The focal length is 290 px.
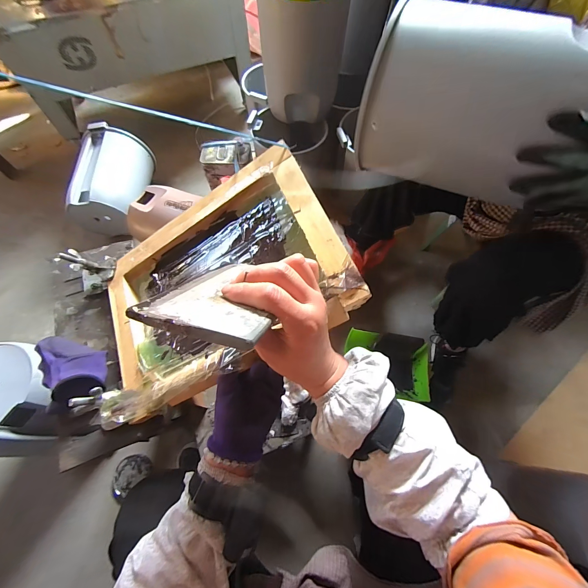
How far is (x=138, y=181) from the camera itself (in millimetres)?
1143

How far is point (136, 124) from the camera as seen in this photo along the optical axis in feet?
3.74

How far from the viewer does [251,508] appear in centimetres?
31.2

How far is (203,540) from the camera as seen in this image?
30.7cm

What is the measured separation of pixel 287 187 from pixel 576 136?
0.36m

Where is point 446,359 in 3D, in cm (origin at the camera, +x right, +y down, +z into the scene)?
(46.2, 19.9, 87.2)

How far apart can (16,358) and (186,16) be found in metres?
1.61

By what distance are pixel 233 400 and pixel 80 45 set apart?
1.42 metres

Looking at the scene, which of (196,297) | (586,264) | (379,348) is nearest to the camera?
(196,297)

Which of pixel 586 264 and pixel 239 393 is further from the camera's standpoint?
pixel 586 264

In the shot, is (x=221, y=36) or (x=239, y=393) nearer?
(x=239, y=393)

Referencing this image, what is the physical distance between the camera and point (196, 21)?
4.572 feet

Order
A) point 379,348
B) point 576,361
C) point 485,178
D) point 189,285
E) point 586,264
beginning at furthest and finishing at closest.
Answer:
point 576,361
point 379,348
point 586,264
point 485,178
point 189,285

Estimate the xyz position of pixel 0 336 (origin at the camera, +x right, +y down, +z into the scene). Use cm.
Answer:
(-108.3, 15.6, 105.9)

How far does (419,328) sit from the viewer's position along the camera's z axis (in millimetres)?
1086

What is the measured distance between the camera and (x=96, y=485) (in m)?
0.86

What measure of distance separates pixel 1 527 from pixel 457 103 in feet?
4.93

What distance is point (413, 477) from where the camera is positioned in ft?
0.91

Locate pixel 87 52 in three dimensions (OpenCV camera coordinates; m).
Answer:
(-0.764, -0.891, 1.060)

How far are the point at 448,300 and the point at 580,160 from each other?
1.147 feet

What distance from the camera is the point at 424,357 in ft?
2.71

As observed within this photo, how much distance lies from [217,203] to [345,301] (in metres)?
0.25
